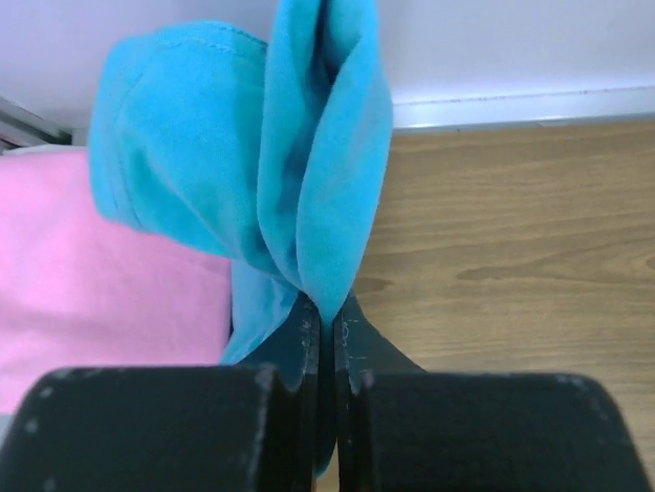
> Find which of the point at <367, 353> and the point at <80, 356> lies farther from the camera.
the point at <80, 356>
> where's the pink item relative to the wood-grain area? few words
To the left of it
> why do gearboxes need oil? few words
To reduce friction and wear
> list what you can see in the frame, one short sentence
A blue cloth, a pink cloth, black gripper fingers, a wood-grain surface and a pale panel along the top.
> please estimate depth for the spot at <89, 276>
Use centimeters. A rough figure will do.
Roughly 30cm.
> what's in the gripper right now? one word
Cloth
